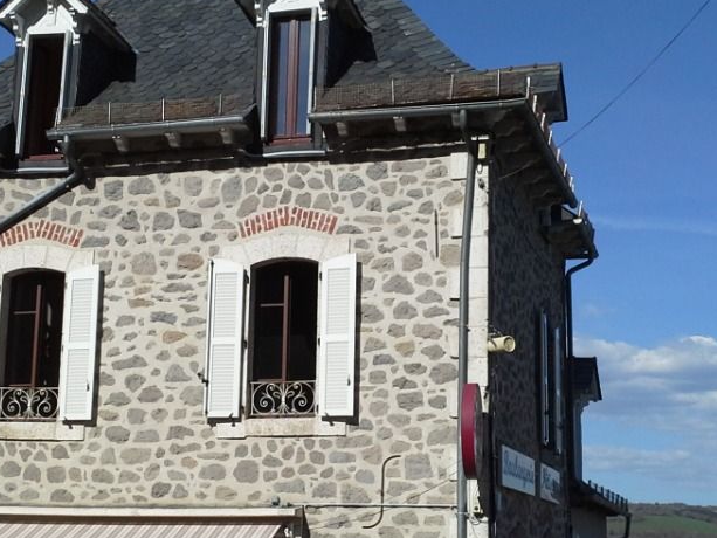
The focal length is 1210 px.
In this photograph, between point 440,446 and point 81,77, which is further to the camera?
point 81,77

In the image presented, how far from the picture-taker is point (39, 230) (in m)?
14.1

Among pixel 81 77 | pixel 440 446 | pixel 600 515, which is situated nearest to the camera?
pixel 440 446

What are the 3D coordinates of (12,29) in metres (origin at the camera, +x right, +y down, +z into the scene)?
(-4.21, -2.91, 14.79)

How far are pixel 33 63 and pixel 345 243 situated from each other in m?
4.69

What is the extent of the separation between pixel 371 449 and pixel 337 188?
2.88 metres

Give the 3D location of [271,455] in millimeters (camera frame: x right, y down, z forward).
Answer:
(-915, 1973, 12809)

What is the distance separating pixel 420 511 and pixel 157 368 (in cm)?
335

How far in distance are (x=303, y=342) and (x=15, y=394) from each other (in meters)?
3.38

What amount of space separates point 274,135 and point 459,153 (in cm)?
218

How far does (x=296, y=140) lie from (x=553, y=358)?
5.73 meters

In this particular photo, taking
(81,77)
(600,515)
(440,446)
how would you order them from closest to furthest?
(440,446) → (81,77) → (600,515)

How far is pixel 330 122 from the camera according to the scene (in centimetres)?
1317

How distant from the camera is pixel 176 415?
43.3ft

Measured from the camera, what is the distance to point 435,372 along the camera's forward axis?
41.2 ft

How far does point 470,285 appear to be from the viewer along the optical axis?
1267 centimetres

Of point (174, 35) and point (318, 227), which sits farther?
point (174, 35)

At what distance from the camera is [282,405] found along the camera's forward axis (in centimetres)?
1298

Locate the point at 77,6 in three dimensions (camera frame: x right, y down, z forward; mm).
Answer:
(-3330, -3115, 14455)

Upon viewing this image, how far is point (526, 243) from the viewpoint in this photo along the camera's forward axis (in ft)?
51.0

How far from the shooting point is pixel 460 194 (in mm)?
12909

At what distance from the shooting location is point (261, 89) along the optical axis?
13.7 metres

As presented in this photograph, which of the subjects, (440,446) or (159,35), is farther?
(159,35)
